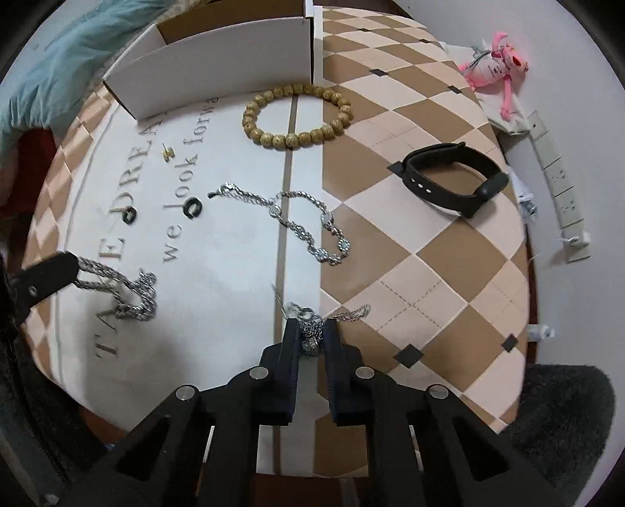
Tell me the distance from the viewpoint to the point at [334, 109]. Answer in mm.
156 mm
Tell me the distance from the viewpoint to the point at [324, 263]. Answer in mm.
135 mm
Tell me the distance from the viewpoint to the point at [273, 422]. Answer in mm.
66 mm
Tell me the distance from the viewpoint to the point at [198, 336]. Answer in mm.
129 mm
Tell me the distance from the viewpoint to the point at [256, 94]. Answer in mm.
162 mm
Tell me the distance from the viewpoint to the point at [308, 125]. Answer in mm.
153 mm
